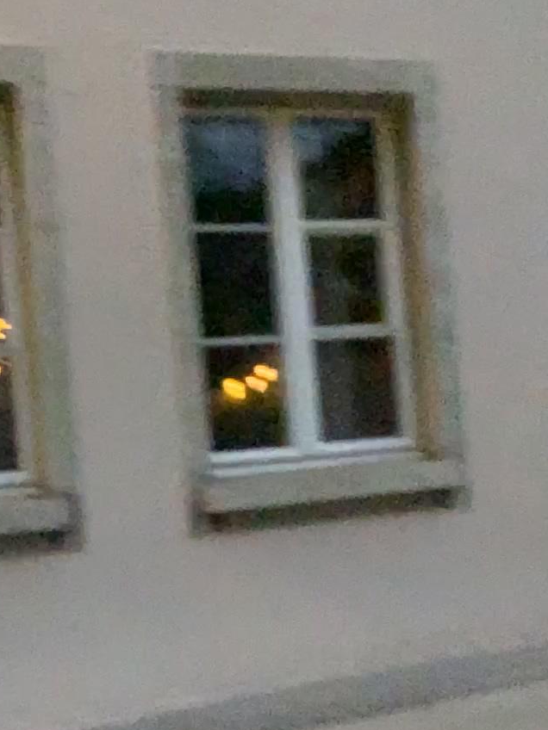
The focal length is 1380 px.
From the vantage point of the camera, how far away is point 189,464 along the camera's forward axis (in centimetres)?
453

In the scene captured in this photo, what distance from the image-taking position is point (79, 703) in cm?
431

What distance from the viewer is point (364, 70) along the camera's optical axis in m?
4.91

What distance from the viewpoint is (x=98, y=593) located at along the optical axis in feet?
14.4

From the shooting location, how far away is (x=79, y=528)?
4.37m

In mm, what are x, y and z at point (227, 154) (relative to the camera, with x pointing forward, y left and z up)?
(4878, 162, 740)

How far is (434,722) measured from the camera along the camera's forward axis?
14.4 ft

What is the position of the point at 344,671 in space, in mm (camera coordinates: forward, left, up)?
(4691, -241, -1051)

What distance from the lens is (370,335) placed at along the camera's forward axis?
496cm

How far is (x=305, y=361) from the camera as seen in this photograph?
4914mm

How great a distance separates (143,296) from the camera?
4.51m
